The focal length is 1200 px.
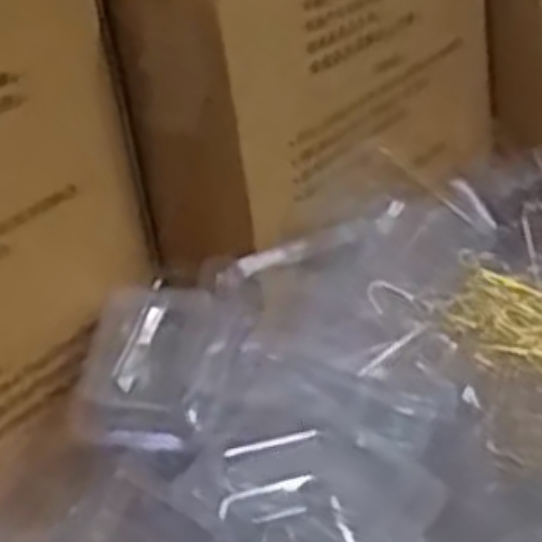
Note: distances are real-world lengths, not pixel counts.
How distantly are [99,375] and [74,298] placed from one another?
0.144 ft

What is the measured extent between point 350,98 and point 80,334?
206 millimetres

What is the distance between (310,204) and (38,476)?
20.1cm

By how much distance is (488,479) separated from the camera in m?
0.502

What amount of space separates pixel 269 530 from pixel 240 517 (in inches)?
0.54

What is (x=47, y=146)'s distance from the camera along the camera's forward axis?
602 millimetres

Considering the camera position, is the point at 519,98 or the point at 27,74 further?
the point at 519,98

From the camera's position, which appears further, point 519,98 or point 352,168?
point 519,98

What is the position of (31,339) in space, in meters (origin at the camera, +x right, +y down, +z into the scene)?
(-0.120, 0.034, 0.616)

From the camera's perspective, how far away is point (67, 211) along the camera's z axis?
616 mm

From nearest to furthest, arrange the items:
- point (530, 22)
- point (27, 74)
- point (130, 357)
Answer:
point (27, 74) → point (130, 357) → point (530, 22)

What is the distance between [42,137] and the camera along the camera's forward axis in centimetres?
59.8

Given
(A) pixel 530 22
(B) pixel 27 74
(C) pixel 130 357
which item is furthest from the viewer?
(A) pixel 530 22

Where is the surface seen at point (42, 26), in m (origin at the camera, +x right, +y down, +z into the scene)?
(-0.114, -0.122, 0.595)

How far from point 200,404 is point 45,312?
0.305 ft

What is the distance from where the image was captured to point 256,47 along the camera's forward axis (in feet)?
2.000

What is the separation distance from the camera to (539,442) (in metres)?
0.503

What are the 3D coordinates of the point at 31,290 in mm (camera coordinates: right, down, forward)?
(-119, 9, 605)

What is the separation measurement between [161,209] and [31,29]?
0.129 metres

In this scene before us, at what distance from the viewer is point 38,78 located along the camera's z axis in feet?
1.944

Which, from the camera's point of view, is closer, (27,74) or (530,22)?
(27,74)

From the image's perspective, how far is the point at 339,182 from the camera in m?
0.674

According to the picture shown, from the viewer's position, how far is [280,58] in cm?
62.8
